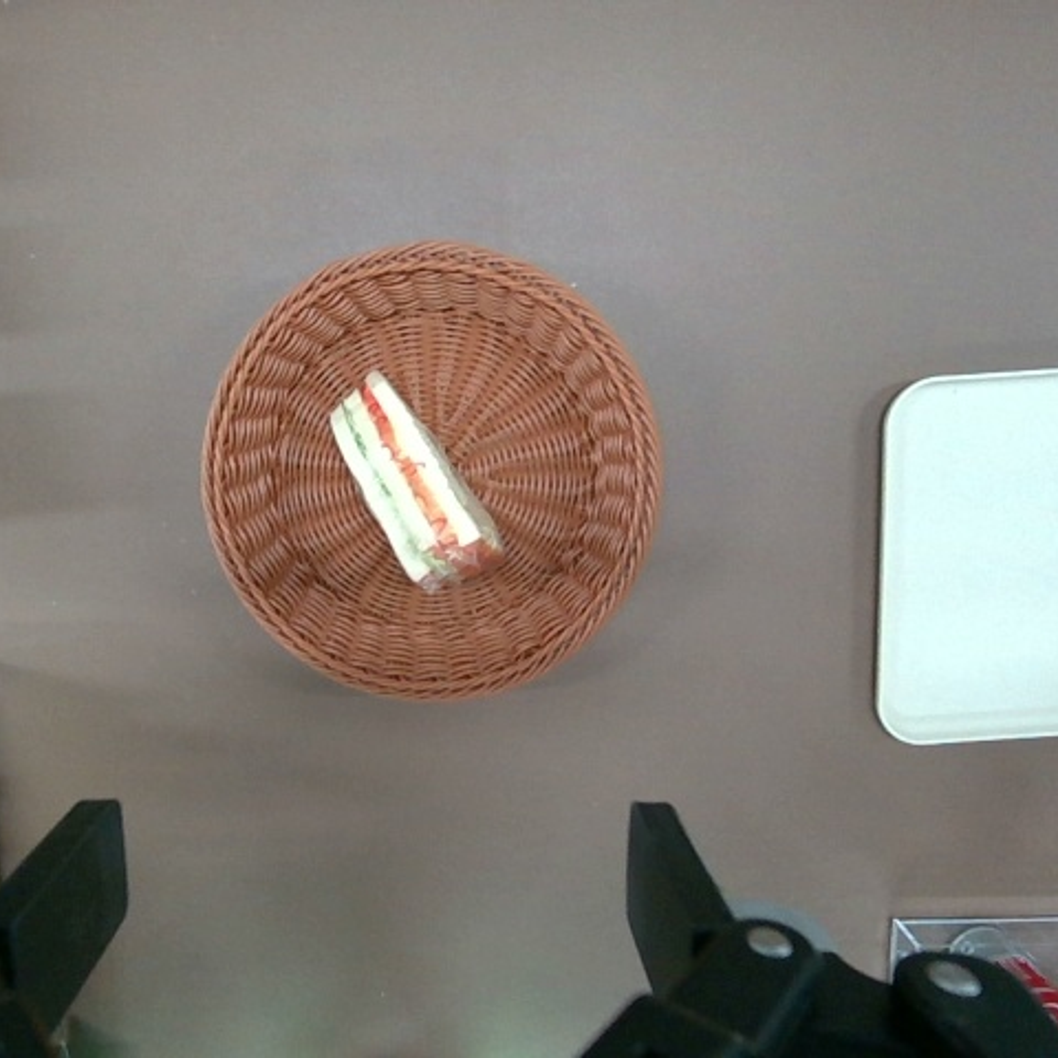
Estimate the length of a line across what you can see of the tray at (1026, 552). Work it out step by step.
Actual size ≈ 26.8 cm
Edges: (1010, 373), (1010, 739)
Apparent size = 739 − 373 = 366 px
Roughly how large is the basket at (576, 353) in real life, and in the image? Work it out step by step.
Actual size ≈ 29.2 cm
Edges: (201, 471), (660, 471)
Apparent size = 660 − 201 = 459 px
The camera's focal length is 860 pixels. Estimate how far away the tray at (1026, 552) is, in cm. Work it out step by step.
Depth = focal length × actual size ÷ apparent size = 860 × 26.8 ÷ 366 = 63.0 cm
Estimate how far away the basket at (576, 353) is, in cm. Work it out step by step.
Depth = focal length × actual size ÷ apparent size = 860 × 29.2 ÷ 459 = 54.7 cm
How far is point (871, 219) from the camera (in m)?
0.567
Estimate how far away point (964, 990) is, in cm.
9.2
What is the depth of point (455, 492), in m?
0.501
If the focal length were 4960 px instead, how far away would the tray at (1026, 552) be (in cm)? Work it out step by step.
Depth = focal length × actual size ÷ apparent size = 4960 × 26.8 ÷ 366 = 363.2 cm
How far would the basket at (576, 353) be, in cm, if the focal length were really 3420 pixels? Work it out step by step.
Depth = focal length × actual size ÷ apparent size = 3420 × 29.2 ÷ 459 = 217.6 cm
